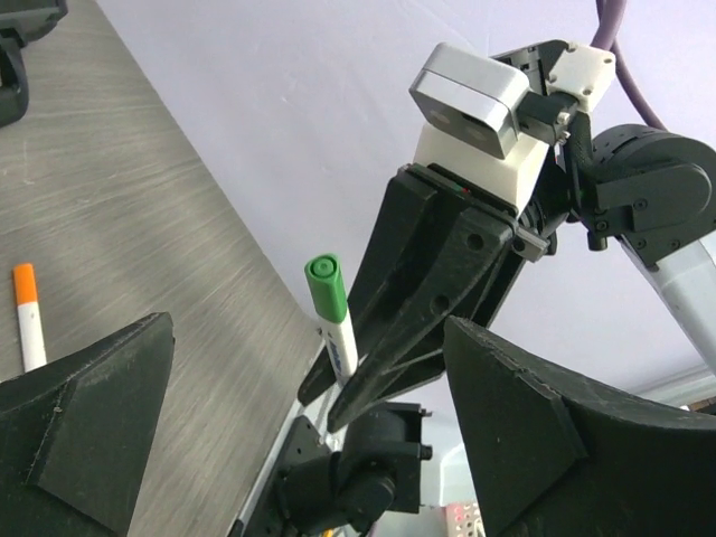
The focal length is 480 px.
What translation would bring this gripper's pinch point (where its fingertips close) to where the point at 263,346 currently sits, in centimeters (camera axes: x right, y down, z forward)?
(-9.3, 7.1, 40.0)

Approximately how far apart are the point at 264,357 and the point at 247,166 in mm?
275

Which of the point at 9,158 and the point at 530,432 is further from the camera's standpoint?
the point at 9,158

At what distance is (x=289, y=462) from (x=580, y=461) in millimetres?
438

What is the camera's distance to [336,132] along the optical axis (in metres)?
0.63

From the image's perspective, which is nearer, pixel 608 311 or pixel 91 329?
pixel 91 329

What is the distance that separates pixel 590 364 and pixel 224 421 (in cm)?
52.1

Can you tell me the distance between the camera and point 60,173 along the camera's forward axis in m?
0.40

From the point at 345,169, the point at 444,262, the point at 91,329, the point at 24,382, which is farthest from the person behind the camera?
the point at 345,169

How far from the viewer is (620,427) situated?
6.8 centimetres

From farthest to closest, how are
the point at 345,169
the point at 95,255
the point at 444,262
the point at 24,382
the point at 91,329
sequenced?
the point at 345,169
the point at 95,255
the point at 91,329
the point at 444,262
the point at 24,382

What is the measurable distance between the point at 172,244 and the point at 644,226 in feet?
1.34

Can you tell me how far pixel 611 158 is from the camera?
0.28m

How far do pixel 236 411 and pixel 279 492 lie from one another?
0.08 metres

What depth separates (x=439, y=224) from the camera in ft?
0.77

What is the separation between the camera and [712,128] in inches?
22.92

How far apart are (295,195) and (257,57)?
183 mm

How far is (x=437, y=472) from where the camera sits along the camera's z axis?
386 mm

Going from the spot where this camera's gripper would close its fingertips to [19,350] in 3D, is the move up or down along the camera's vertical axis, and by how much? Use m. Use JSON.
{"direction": "down", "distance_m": 0.035}

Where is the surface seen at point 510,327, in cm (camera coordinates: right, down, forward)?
(21.3, 8.3, 70.0)

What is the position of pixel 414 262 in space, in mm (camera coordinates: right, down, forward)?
(27, -3, 241)

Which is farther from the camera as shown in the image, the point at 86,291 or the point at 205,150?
the point at 205,150

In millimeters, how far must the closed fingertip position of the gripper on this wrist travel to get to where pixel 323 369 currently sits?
91

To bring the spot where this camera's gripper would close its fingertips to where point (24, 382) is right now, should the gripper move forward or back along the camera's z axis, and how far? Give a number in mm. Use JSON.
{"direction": "back", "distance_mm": 62}

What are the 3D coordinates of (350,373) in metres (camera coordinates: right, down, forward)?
(-0.004, 0.049, 0.225)

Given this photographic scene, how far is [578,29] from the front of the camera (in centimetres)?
56.0

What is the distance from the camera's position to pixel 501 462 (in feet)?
0.35
